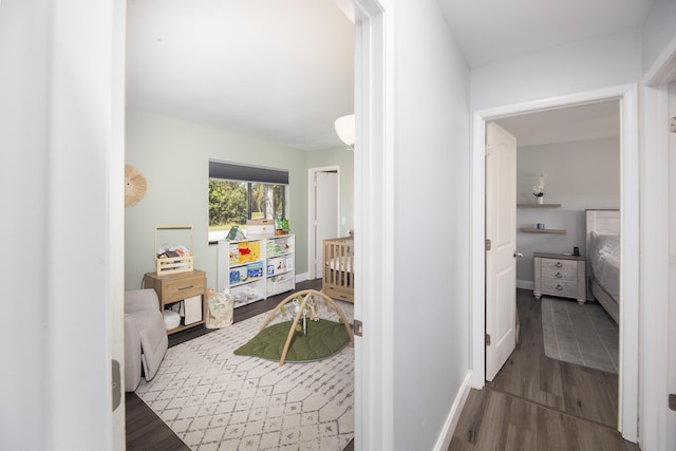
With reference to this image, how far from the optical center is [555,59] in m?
2.00

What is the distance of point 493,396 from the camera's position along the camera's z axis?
214 centimetres

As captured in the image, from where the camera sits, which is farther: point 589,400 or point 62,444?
point 589,400

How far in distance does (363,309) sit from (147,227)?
10.7 feet

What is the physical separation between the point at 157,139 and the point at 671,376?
4.79 metres

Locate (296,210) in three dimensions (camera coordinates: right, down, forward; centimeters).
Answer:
(-79, -28, 540)

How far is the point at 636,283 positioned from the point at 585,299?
130 inches

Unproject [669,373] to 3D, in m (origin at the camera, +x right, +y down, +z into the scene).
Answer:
(1.84, 0.82, 1.59)

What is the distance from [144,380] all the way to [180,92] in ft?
8.47

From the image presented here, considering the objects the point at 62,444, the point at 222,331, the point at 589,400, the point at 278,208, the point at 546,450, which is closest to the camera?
the point at 62,444

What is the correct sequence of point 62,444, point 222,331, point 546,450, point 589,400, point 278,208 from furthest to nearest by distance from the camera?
point 278,208 > point 222,331 > point 589,400 > point 546,450 > point 62,444

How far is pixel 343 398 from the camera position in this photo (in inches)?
84.2

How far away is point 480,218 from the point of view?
7.43 feet

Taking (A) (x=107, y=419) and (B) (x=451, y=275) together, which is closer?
(A) (x=107, y=419)

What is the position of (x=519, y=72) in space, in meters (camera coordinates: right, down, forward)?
(1.35, -1.14, 2.12)

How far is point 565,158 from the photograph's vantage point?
474cm

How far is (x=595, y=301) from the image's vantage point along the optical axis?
4266 mm

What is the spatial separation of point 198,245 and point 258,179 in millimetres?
1445

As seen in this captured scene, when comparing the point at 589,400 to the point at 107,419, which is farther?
the point at 589,400

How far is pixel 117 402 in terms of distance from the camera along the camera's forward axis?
0.43m

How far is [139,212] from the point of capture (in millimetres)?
3279

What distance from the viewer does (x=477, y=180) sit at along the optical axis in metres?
2.26

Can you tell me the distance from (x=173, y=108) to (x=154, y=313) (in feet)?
7.20
